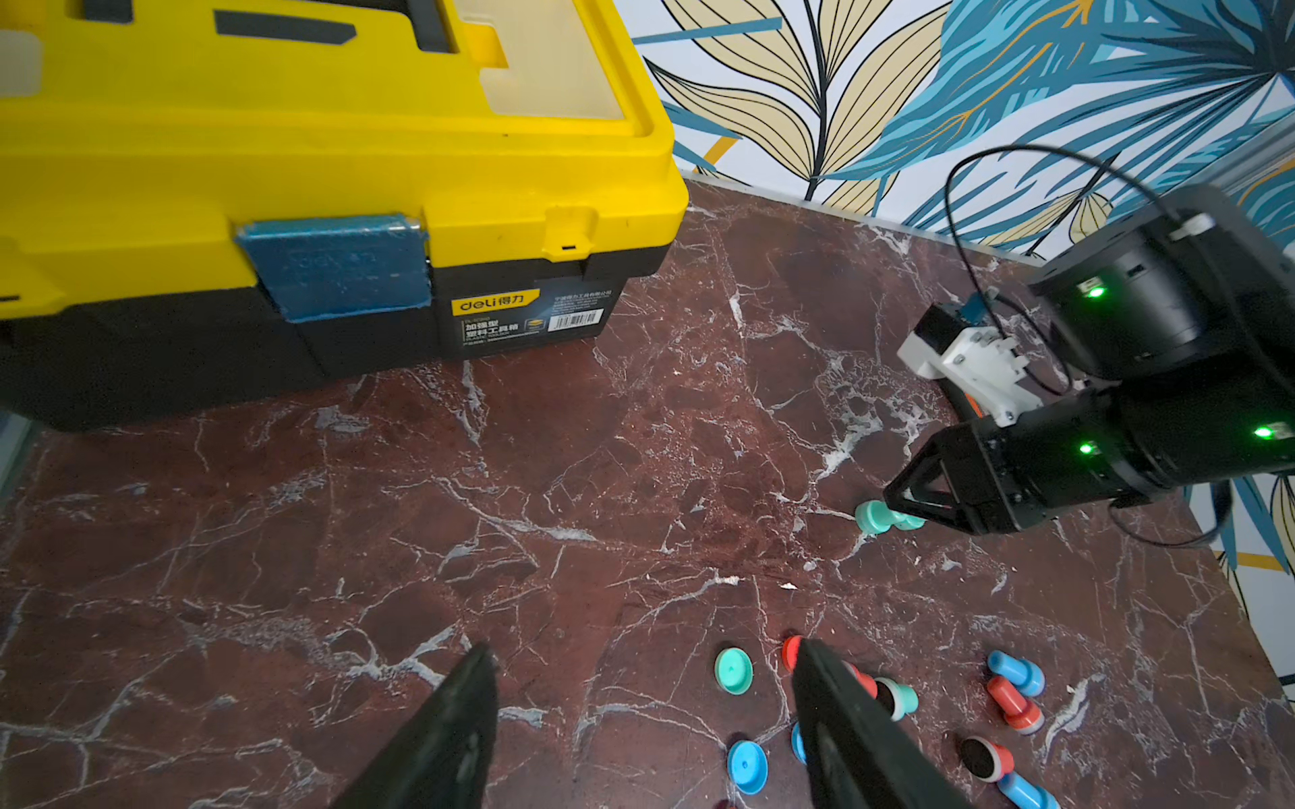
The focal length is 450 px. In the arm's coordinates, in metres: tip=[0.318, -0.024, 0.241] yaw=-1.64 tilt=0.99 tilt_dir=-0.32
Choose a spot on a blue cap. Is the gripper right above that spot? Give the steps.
Blue cap: pixel (749, 765)
Spot straight below the gripper: (519, 656)
Offset right in the picture: about 0.157 m
Offset up in the picture: about -0.060 m
Picture right, in the arm's axes = (cos(yaw), sin(yaw)) = (cos(-1.64), sin(-1.64)) = (-0.069, -0.998)
Picture up, in the arm's axes = (-sin(yaw), cos(yaw)) = (0.998, -0.069)
Move = offset right * picture right + offset up * picture up = 0.157 * (-0.069, -0.998) + (-0.060) * (0.998, -0.069) = (-0.071, -0.153) m
New position = tip + move = (0.318, -0.024) + (-0.071, -0.153) = (0.247, -0.177) m
Distance to move = sqrt((-0.071)^2 + (-0.153)^2) = 0.169 m
Lined up (within 0.02 m)? 0.169 >= 0.02, so no
